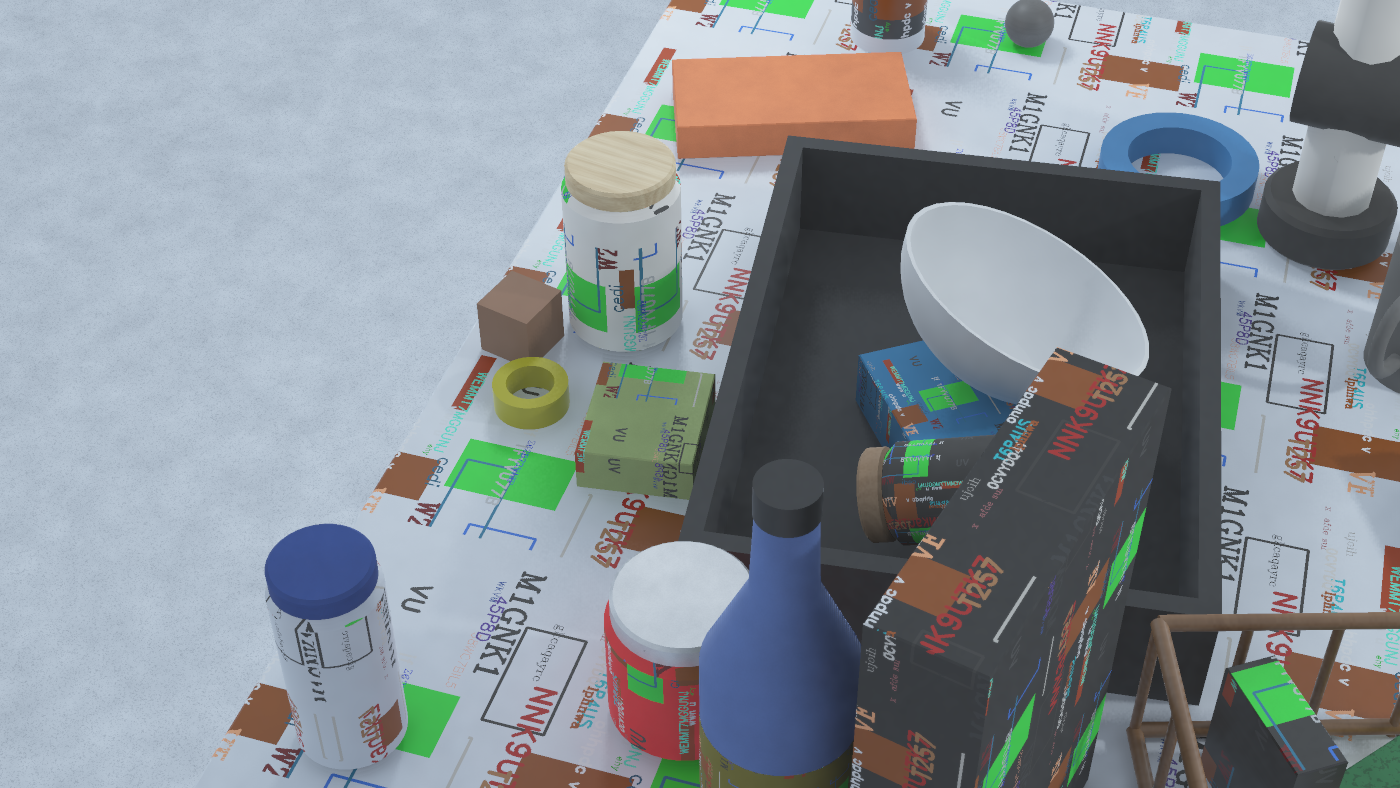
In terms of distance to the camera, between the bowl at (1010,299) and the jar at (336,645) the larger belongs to the bowl.
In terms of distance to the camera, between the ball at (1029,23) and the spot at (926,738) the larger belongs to the ball at (1029,23).
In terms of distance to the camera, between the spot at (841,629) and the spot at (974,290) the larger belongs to the spot at (974,290).
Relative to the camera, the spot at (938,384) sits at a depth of 4.1 feet.
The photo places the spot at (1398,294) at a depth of 4.2 feet.
